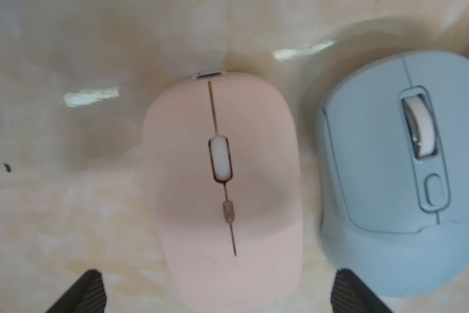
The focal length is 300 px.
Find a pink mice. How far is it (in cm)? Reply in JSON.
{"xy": [220, 130], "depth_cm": 10.2}
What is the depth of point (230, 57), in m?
0.112
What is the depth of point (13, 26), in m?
0.102
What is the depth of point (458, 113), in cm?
10.0
